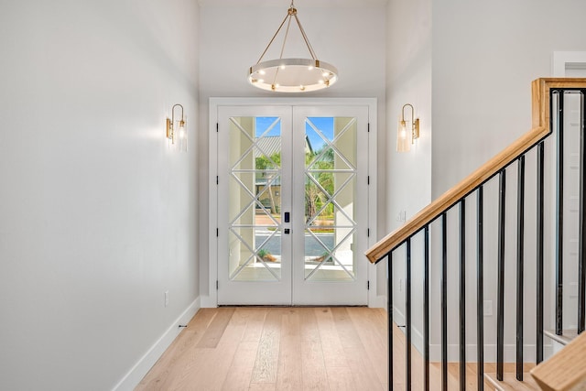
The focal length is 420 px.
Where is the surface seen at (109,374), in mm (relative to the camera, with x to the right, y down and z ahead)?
(-998, 970, 2271)

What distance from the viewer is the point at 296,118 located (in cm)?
445

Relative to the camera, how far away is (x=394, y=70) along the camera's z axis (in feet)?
13.5

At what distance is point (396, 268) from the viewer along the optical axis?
3959 mm

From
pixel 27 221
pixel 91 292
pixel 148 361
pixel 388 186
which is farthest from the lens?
pixel 388 186

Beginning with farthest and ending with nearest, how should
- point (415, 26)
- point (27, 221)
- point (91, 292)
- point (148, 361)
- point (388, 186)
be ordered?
1. point (388, 186)
2. point (415, 26)
3. point (148, 361)
4. point (91, 292)
5. point (27, 221)

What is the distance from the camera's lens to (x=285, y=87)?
3.44 m

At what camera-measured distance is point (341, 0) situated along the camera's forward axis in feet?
14.0

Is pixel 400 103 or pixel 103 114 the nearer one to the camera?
pixel 103 114

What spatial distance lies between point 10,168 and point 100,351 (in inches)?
44.4

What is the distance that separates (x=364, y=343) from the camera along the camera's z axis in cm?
338

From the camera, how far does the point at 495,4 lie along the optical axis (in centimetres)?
299

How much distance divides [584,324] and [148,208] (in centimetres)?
252

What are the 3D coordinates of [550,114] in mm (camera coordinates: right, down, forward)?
(981, -307, 1592)

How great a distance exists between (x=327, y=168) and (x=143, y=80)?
2.20m

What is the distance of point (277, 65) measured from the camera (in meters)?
2.81

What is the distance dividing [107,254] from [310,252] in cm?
255

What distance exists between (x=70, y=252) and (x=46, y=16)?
100 centimetres

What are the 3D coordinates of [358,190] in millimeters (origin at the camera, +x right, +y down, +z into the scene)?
(697, -49, 4449)

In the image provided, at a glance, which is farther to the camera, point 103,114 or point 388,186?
point 388,186

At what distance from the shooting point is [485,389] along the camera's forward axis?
2359 millimetres

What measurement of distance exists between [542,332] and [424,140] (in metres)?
1.85

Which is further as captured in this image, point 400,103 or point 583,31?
point 400,103
